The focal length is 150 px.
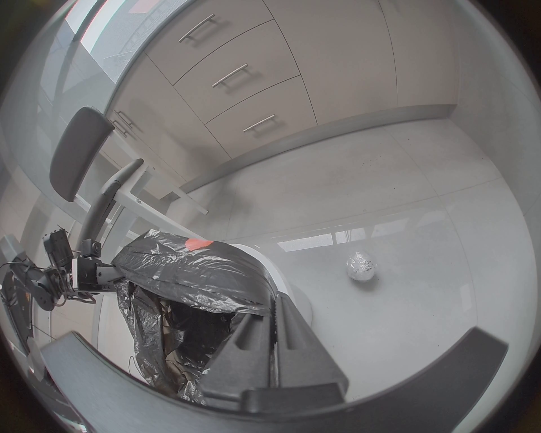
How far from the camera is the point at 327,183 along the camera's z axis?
0.516m

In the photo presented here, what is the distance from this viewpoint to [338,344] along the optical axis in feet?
0.851

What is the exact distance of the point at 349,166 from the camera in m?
0.510

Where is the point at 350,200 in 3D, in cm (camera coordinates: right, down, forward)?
(26.0, -5.3, 44.1)

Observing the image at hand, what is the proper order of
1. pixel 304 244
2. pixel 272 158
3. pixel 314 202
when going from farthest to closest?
pixel 272 158 → pixel 314 202 → pixel 304 244

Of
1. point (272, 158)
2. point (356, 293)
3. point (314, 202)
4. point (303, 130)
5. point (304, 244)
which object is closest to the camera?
point (356, 293)

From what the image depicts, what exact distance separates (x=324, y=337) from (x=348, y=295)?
119mm

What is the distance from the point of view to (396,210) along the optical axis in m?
0.353

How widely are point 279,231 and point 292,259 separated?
0.111 m

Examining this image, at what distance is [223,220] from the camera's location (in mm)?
676

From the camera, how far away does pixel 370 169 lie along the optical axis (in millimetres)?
460

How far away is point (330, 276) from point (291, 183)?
0.393 meters

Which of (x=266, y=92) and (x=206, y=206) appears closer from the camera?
(x=266, y=92)

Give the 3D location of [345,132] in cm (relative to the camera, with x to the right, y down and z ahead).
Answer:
(36.5, -41.2, 60.7)

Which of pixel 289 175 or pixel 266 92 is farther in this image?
pixel 289 175

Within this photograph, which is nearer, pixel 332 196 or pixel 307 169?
pixel 332 196

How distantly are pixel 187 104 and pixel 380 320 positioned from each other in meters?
0.967

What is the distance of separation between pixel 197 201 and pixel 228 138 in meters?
0.472

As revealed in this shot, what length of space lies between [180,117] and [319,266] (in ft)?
2.654

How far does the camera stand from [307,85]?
41.3 centimetres

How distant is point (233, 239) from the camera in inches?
23.01

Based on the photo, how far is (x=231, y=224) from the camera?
63.5 cm

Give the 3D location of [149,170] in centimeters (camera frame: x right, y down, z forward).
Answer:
(-50.1, -19.2, 47.8)
